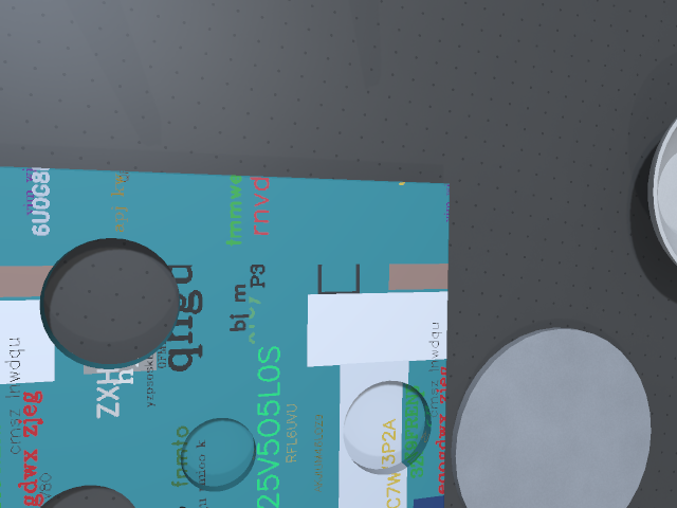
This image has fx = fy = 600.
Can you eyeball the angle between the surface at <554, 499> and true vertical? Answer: 90 degrees
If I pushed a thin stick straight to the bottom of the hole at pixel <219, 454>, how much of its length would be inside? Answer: 0.5 centimetres
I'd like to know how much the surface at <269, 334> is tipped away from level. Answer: 0 degrees
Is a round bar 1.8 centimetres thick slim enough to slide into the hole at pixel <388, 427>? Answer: yes
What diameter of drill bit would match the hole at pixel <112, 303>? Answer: 4.5 centimetres
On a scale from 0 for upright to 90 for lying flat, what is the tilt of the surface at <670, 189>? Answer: 90 degrees
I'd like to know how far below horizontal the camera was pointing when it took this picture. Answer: 73 degrees
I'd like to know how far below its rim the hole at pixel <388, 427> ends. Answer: 0.6 centimetres
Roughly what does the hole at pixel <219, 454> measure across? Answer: 2.7 centimetres
